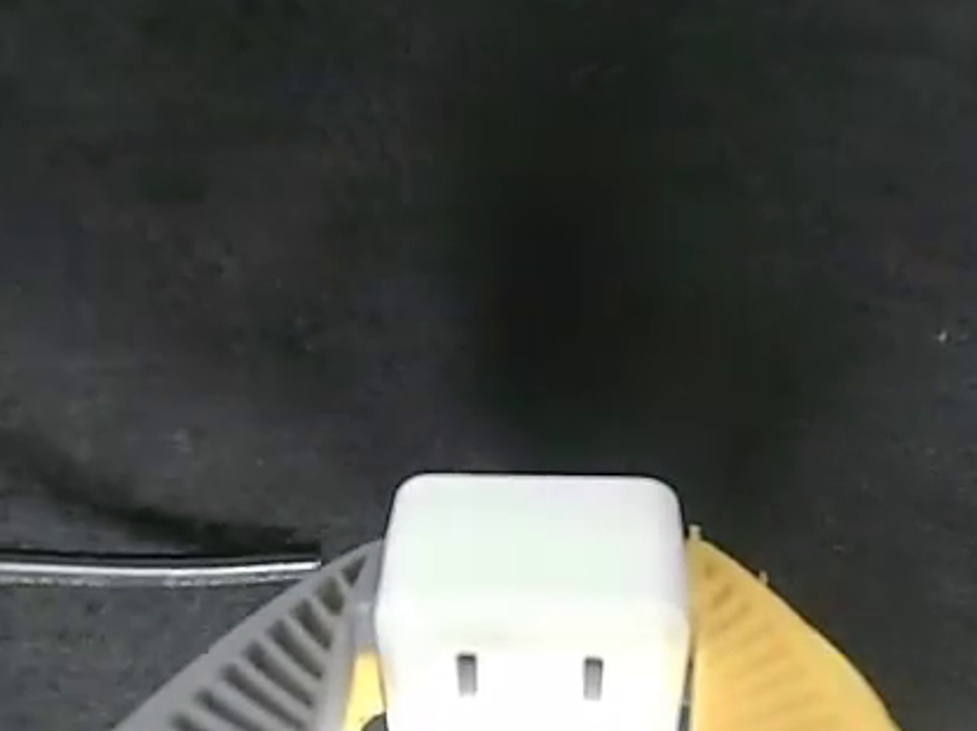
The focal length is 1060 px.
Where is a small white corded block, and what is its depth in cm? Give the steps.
Pixel: (533, 605)
Edge pixels: (385, 679), (682, 679)
Size in the image = 682 - 385 = 297 px
True size ~ 3.1 cm
Depth = focal length * true size / size in the image = 1060 * 3.1 / 297 = 11.1 cm
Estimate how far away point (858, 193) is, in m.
0.126
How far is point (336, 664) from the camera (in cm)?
10.5
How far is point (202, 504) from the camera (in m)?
0.146
